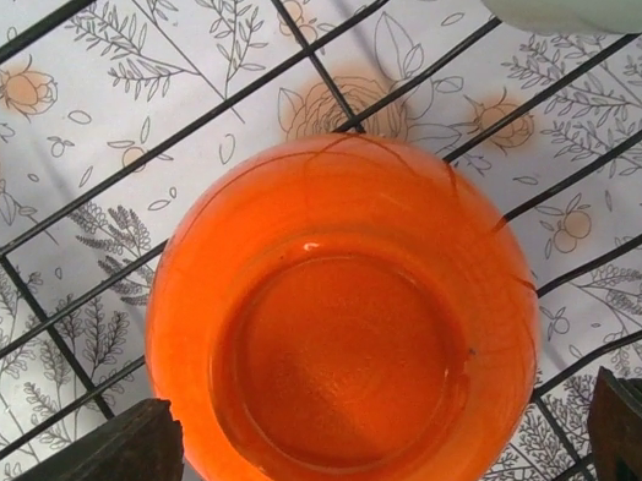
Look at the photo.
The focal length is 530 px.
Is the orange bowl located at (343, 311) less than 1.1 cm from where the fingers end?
Nope
